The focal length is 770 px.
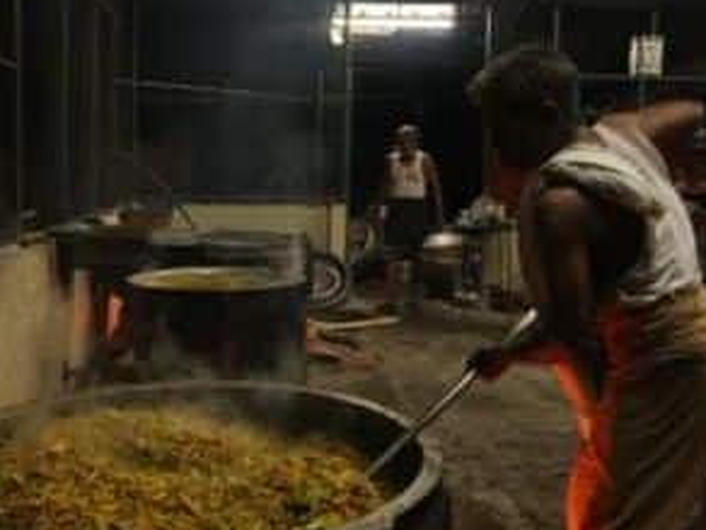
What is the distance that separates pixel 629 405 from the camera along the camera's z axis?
2.59 meters

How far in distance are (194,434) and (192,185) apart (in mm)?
7859

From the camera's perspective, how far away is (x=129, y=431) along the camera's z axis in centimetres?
250

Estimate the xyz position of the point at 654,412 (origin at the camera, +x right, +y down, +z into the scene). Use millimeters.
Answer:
(868, 416, 2573)

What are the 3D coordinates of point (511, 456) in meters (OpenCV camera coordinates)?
(0.90, 1.11, 5.09)

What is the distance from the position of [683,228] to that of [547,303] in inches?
22.8

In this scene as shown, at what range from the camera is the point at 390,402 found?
598cm

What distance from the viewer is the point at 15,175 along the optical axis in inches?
161

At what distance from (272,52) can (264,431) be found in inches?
333

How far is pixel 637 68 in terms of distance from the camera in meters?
10.1

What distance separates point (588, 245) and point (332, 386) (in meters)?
3.90

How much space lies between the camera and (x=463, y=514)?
4.19m

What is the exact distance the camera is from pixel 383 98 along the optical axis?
14661mm

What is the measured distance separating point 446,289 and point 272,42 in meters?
4.04

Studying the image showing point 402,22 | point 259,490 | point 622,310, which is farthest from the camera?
point 402,22

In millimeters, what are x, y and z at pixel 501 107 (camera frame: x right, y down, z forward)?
(473, -534, 2619)

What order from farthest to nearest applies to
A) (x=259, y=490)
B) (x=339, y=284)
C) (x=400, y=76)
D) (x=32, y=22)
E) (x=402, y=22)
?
(x=400, y=76) → (x=402, y=22) → (x=339, y=284) → (x=32, y=22) → (x=259, y=490)

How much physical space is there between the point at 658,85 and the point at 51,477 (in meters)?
9.97

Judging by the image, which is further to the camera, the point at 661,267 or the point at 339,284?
the point at 339,284

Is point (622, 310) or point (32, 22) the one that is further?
point (32, 22)

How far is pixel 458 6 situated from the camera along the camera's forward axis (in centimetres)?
1126

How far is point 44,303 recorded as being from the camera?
4344 millimetres

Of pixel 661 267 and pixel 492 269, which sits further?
pixel 492 269
